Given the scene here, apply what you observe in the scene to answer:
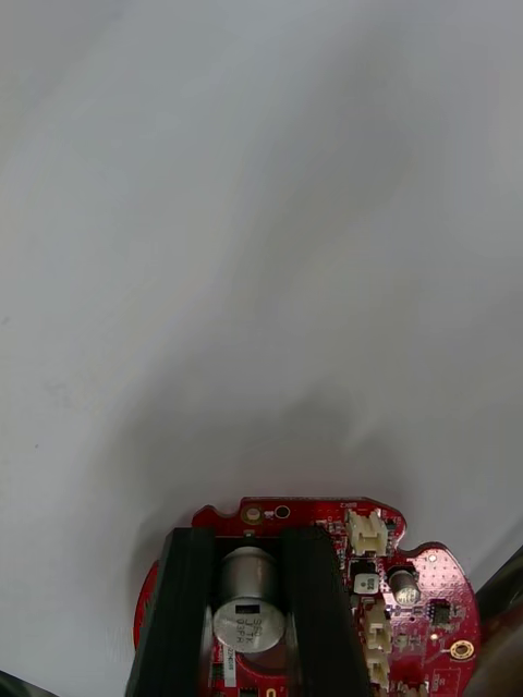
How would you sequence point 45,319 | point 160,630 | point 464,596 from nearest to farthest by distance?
point 160,630 < point 45,319 < point 464,596

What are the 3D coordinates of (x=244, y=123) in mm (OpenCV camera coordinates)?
(-1, -47, 94)

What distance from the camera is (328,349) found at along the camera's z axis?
11.1 cm

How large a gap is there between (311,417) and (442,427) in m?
0.041

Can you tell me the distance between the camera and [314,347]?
11.0 centimetres

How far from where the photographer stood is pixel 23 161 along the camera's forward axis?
0.287 feet

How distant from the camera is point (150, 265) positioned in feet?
0.319

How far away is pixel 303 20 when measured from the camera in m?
0.092

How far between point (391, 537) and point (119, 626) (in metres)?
0.080

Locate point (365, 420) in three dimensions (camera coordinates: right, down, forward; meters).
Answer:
(0.032, 0.023, 0.119)

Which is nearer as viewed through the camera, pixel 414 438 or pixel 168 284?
pixel 168 284

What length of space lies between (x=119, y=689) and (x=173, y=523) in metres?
0.057

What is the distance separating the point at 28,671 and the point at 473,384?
148mm

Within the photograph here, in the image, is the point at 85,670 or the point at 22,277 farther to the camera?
the point at 85,670

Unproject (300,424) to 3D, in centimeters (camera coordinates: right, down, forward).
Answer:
(1.3, 2.3, 11.5)

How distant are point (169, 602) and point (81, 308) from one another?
63 mm

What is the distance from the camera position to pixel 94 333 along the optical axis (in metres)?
0.098

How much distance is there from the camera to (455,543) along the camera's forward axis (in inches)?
5.37

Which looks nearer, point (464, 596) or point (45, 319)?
point (45, 319)

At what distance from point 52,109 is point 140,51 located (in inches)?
0.84

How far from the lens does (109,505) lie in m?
0.109

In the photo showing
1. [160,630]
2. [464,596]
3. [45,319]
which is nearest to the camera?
[160,630]

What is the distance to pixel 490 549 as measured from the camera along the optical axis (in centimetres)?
14.0
